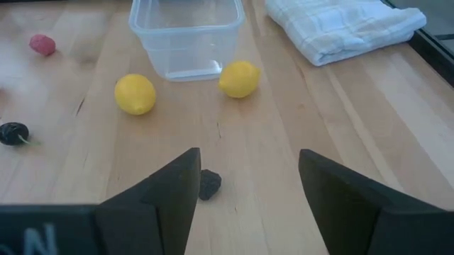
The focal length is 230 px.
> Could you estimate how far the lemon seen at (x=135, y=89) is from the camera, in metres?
0.249m
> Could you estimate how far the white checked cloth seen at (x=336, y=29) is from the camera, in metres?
0.320m
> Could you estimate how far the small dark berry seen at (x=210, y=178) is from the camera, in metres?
0.211m
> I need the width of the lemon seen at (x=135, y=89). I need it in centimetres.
4.3cm
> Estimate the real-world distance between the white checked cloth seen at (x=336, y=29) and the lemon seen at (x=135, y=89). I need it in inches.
10.9in
